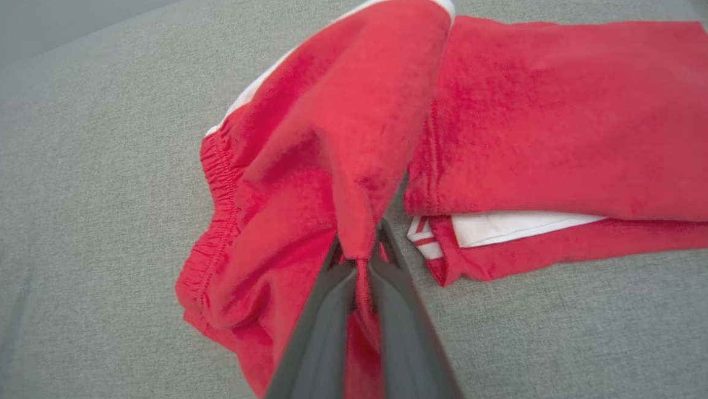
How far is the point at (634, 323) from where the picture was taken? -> Depth: 5.6 inches.
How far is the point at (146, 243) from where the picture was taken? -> Depth: 8.2 inches.
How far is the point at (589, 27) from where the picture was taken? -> Depth: 7.4 inches.
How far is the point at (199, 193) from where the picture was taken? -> Depth: 8.3 inches.
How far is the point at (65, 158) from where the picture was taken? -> Depth: 9.8 inches.
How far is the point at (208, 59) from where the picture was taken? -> Depth: 10.0 inches.
